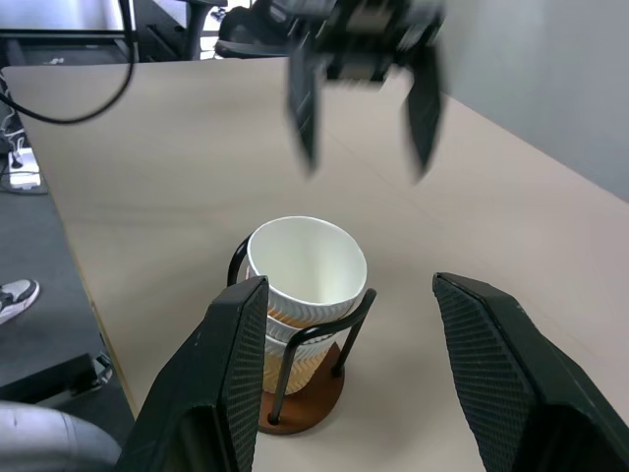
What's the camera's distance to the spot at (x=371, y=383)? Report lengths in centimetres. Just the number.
30.1
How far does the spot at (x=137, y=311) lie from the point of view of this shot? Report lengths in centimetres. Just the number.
31.7
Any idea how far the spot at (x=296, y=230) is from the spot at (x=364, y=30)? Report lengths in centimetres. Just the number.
12.2
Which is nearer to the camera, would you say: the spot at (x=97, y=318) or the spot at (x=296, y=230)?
spot at (x=296, y=230)
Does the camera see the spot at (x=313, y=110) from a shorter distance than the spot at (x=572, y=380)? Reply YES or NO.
NO
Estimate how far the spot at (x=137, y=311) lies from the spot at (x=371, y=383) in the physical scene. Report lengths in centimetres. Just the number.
19.6
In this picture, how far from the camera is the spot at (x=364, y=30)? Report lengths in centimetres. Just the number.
19.7
